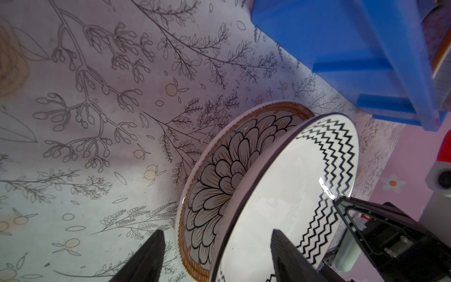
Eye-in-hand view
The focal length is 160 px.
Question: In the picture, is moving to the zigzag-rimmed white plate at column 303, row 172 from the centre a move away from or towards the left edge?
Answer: away from

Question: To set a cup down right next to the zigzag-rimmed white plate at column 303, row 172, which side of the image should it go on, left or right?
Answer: right

